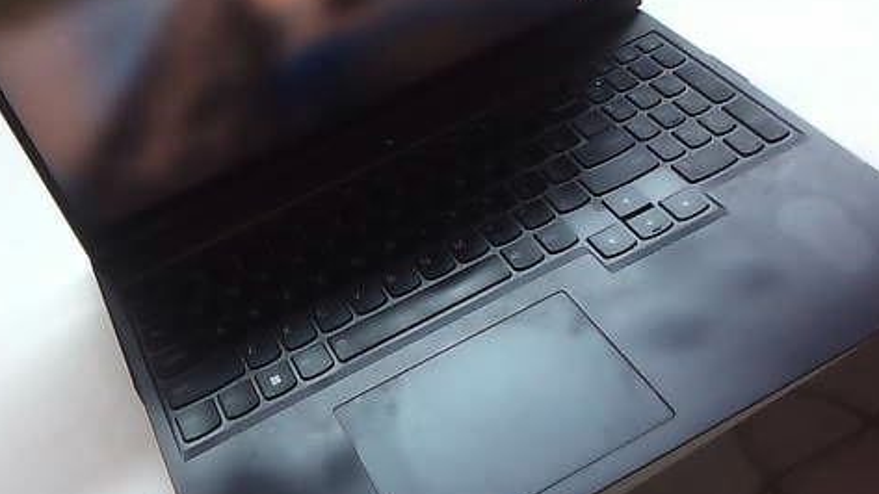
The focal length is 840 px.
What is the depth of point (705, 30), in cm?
52.2
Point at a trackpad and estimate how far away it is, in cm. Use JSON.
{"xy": [485, 424], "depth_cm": 35.1}
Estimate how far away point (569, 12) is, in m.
0.49
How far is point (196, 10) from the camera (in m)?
0.40
